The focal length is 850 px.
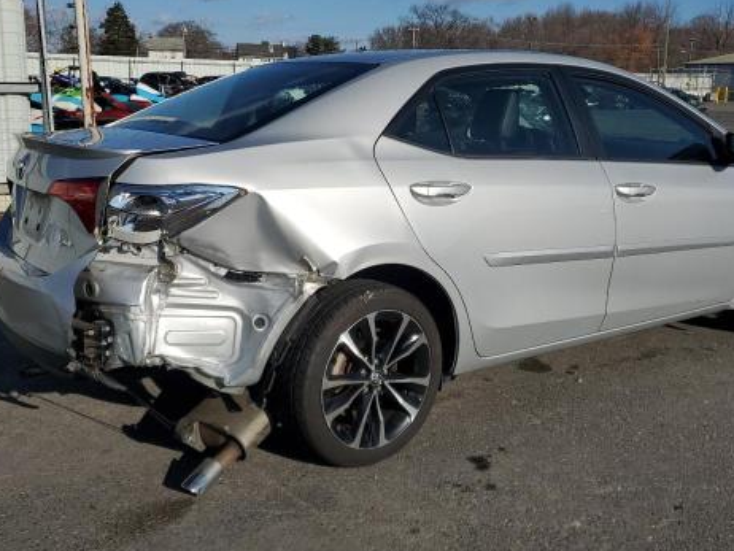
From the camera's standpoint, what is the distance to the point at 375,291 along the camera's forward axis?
327 cm

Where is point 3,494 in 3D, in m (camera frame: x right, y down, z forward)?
(-1.35, 0.81, 3.22)

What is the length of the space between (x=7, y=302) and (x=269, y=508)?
136cm

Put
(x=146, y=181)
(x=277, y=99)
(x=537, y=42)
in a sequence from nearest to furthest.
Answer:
(x=146, y=181) < (x=277, y=99) < (x=537, y=42)

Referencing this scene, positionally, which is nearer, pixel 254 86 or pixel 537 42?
pixel 254 86

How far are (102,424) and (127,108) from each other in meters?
15.1

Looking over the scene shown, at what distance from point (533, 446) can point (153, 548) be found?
162 cm

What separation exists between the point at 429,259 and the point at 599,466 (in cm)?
109

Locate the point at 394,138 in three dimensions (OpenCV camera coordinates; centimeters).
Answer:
(11, -55, 341)

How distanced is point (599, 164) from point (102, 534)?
8.72 ft

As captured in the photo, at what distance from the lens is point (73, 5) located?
32.2 feet

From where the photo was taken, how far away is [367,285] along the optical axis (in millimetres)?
3279

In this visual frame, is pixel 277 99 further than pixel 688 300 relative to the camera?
No

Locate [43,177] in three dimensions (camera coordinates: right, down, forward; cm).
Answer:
(-124, -38, 328)

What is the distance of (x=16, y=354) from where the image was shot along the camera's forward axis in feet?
15.4

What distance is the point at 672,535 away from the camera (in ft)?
9.58

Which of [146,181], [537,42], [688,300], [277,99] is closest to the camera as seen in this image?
[146,181]

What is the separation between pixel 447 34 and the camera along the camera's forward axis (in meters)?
50.6

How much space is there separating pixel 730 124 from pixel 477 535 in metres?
34.6

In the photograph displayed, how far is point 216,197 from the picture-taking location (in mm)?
2955

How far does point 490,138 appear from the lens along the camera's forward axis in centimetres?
373

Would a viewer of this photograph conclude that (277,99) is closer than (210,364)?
No

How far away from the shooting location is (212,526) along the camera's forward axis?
2989 mm
